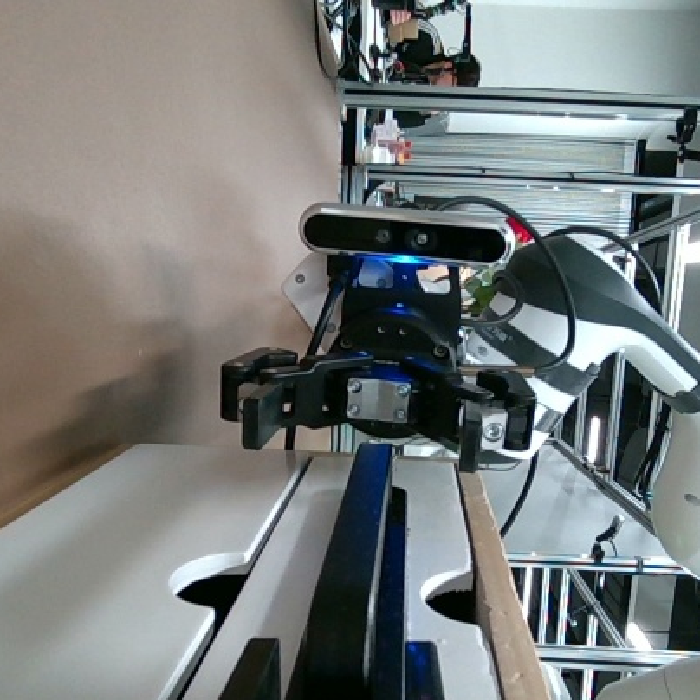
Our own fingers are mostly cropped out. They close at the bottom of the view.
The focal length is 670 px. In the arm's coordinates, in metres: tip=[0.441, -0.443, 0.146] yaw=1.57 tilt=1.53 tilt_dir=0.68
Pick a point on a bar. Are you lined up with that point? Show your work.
Bar: pixel (350, 572)
Spot straight below the gripper: (339, 677)
Gap right in the image: about 0.020 m
Gap up in the image: about 0.018 m
Image right, in the arm's axes = (cos(yaw), sin(yaw)) = (cos(1.57), sin(1.57)) = (0.001, 1.000)
Image up, in the arm's axes = (-sin(yaw), cos(yaw)) = (-1.000, 0.001)
Move = gap right * image right + gap up * image up = 0.020 * (0.001, 1.000) + 0.018 * (-1.000, 0.001) = (-0.018, 0.020) m
Target = tip + move = (0.441, -0.443) + (-0.018, 0.020) = (0.423, -0.423) m
Length of the move = sqrt((-0.018)^2 + 0.020^2) = 0.027 m
Lined up (within 0.02 m)? 0.027 >= 0.02, so no
